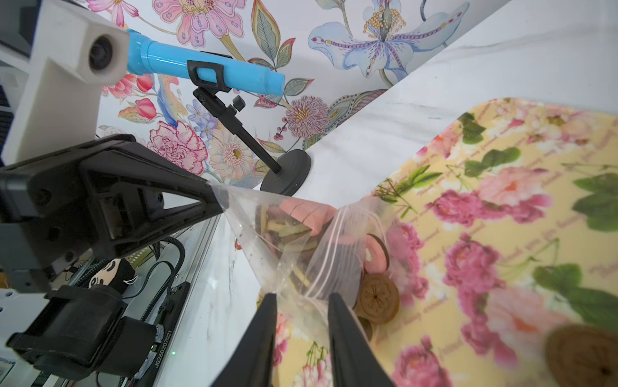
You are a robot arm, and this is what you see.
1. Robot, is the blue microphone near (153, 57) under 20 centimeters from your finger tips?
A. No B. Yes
A. No
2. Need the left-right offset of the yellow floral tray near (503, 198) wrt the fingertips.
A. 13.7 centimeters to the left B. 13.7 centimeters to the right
B. 13.7 centimeters to the right
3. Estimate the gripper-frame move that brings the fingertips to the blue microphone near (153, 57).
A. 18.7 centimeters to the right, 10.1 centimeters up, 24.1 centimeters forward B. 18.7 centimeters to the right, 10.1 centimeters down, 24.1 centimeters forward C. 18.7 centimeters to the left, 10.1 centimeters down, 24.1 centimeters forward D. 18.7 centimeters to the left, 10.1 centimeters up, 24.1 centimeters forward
D. 18.7 centimeters to the left, 10.1 centimeters up, 24.1 centimeters forward
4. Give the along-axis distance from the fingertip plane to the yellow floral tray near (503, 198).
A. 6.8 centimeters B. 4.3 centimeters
A. 6.8 centimeters
